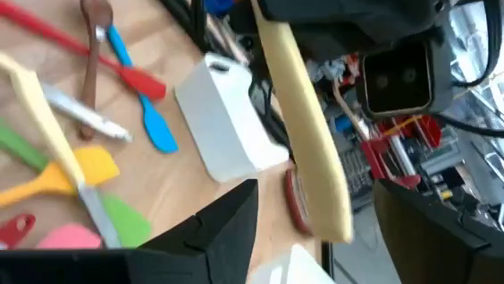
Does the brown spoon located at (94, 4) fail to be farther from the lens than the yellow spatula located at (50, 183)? No.
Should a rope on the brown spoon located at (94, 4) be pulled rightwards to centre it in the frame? Yes.
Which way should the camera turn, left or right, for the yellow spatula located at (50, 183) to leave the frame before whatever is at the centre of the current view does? Right.
